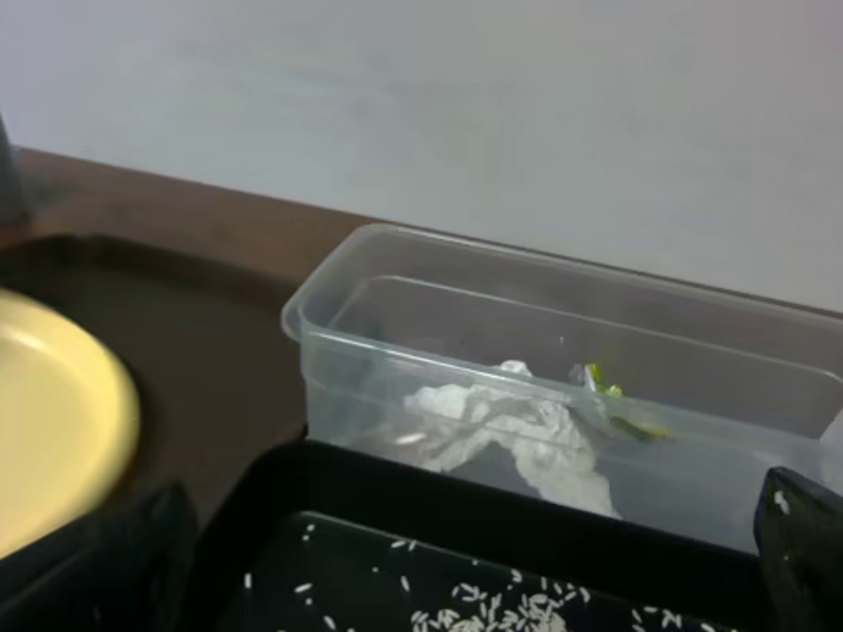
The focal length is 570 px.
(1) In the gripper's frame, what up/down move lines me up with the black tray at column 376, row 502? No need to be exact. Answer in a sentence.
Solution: For the arm to point straight at the black tray at column 376, row 502, its up/down shift in the end effector's frame is 0.13 metres down.
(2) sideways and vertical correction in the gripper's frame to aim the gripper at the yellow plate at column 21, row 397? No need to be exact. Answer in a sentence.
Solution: Move 0.25 metres to the left and 0.10 metres down.
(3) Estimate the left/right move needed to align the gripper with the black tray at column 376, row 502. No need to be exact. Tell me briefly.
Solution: Something like 0.04 metres to the left.
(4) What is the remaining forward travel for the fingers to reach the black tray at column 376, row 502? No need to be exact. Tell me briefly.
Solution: Roughly 0.14 metres.
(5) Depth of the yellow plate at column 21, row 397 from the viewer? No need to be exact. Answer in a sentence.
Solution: I'd estimate 0.32 metres.
